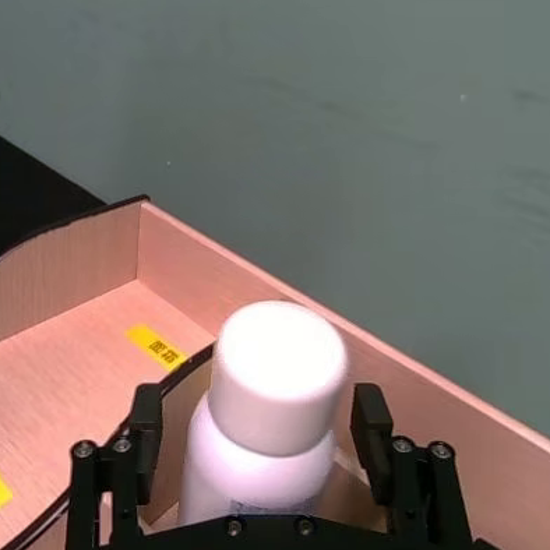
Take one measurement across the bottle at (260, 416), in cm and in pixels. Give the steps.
True size: about 3.7 cm
Edge pixels: (197, 407), (330, 428)
Size in the image = sqrt((330 - 197)^2 + (428 - 407)^2) = 135 px
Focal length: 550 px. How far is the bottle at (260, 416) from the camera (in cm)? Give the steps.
Depth = focal length * true size / size in the image = 550 * 3.7 / 135 = 15.1 cm
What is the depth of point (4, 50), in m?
0.640
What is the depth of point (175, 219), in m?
0.302
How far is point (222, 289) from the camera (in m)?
0.286
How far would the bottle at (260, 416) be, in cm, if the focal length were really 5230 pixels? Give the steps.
Depth = focal length * true size / size in the image = 5230 * 3.7 / 135 = 143.3 cm
